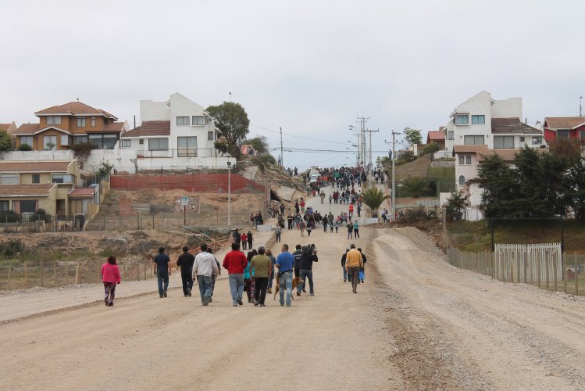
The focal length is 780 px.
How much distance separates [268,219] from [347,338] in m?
58.3

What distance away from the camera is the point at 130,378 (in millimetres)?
11859

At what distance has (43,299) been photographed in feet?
94.1

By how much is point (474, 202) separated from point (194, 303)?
52597 millimetres

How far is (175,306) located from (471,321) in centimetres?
820

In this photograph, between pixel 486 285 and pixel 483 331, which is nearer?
pixel 483 331

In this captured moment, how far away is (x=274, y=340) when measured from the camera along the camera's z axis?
15.5m

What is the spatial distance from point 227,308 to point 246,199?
57.3 m

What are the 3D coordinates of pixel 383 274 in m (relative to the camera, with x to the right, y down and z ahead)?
(4.86, 4.21, 41.97)

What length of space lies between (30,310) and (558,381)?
16.3 metres

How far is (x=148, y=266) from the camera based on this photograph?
5100 centimetres

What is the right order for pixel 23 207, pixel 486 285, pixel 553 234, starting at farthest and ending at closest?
1. pixel 23 207
2. pixel 553 234
3. pixel 486 285

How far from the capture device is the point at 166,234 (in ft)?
209

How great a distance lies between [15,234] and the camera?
6241 centimetres

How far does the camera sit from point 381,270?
44.3 m

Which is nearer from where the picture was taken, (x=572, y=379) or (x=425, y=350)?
(x=572, y=379)

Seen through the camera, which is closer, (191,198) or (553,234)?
(553,234)

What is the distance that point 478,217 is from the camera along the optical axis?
224 ft

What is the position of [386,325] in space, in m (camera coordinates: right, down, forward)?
(2.23, 3.10, 18.61)

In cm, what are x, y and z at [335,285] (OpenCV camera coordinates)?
(181, 380, 3297)

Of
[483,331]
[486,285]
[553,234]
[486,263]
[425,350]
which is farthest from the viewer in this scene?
[553,234]

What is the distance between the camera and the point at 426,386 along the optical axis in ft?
38.4

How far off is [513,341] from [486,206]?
48.8 m
